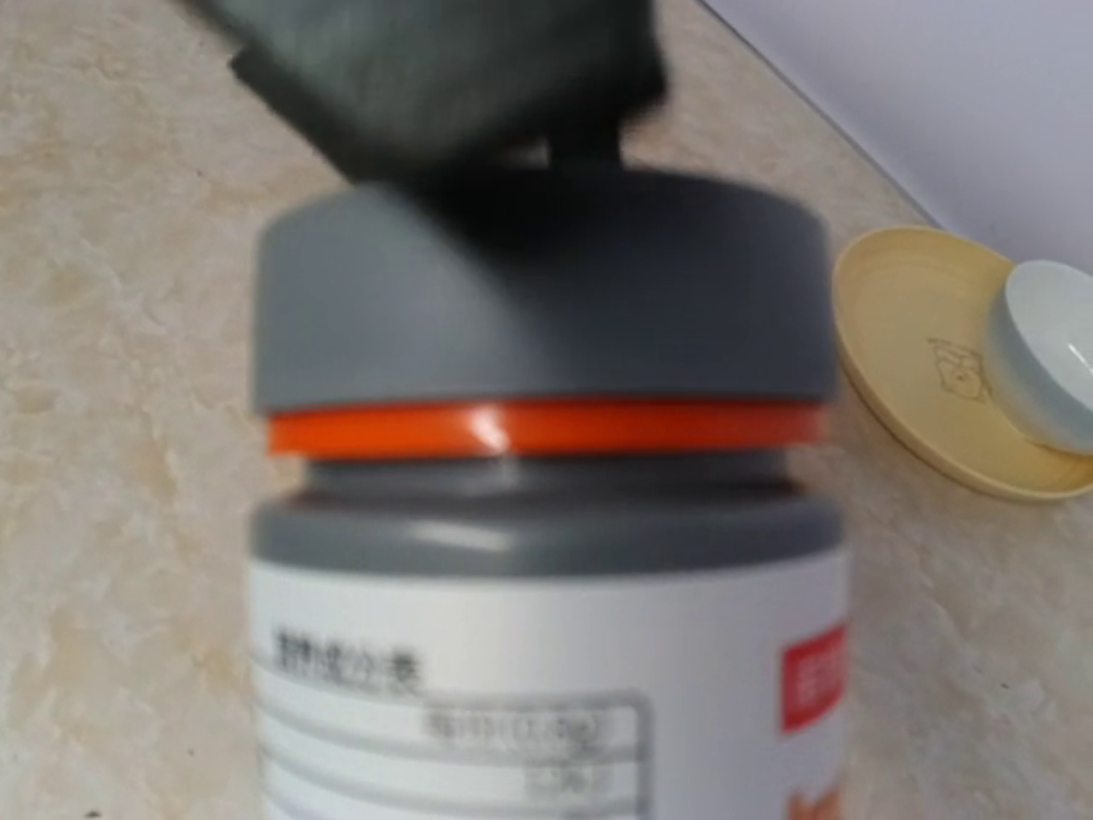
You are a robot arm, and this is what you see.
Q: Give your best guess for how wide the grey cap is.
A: 14 mm.
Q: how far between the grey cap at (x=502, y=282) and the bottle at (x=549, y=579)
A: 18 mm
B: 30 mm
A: A: 18 mm
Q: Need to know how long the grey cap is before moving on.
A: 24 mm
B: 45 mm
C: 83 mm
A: B: 45 mm
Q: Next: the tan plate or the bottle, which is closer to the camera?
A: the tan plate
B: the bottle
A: B: the bottle
